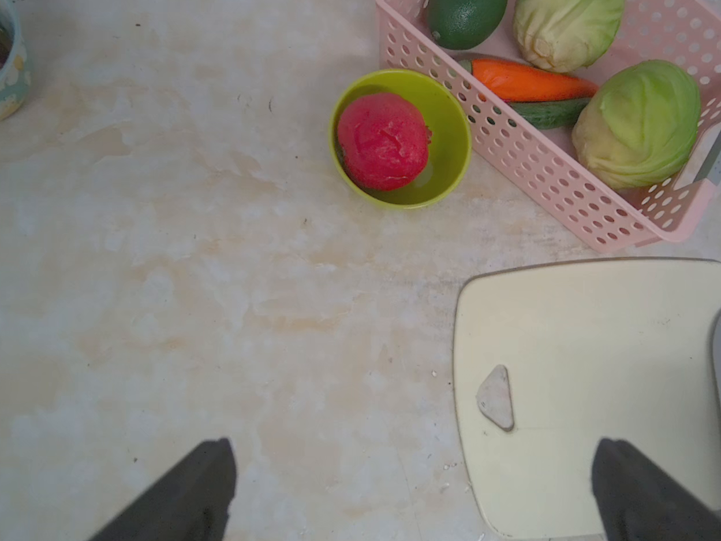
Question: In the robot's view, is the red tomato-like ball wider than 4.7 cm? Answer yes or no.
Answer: Yes

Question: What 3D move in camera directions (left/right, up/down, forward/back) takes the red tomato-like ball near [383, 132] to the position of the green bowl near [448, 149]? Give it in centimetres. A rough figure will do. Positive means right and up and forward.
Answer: [+5, +0, +4]

